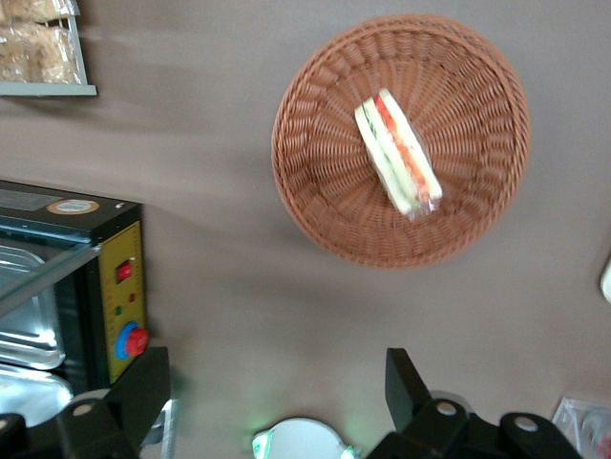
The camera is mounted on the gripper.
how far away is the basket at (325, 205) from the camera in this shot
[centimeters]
about 50.7 centimeters
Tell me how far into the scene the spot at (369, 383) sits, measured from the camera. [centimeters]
about 62.2 centimeters
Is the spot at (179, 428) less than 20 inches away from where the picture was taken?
no
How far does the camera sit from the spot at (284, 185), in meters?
about 0.466 meters
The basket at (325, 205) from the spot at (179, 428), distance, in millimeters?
about 540 millimeters
